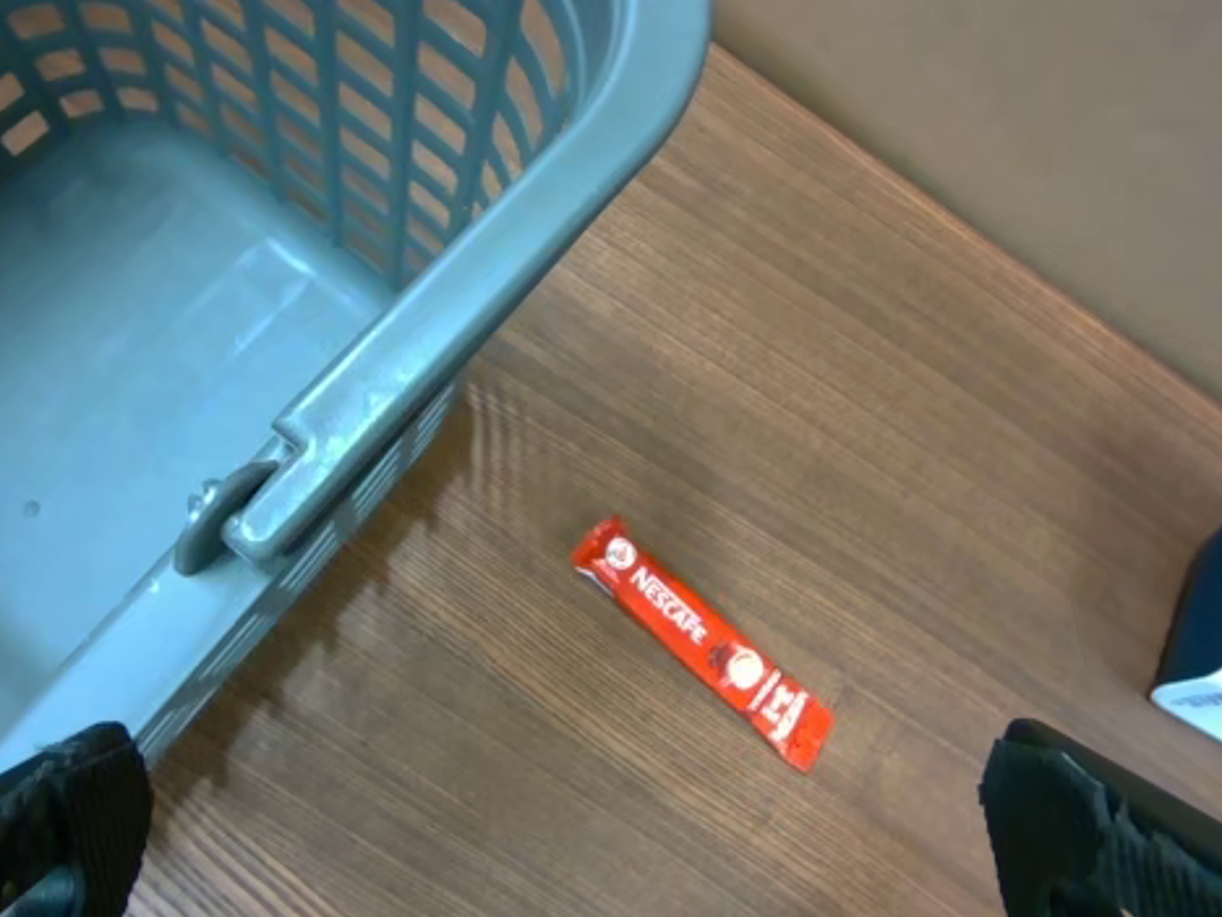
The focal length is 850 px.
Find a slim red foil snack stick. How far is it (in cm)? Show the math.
Location: (787, 714)
Edges: (588, 534), (820, 745)
Size in pixels = √((820 − 588)² + (745 − 534)²) = 314 px
True size ≈ 15.6 cm
Depth = focal length × true size / size in pixels = 850 × 15.6 / 314 = 42.2 cm
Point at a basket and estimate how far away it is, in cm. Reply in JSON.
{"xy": [147, 231], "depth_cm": 40.4}
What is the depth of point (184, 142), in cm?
41.1
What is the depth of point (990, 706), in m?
0.44
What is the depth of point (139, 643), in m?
0.13
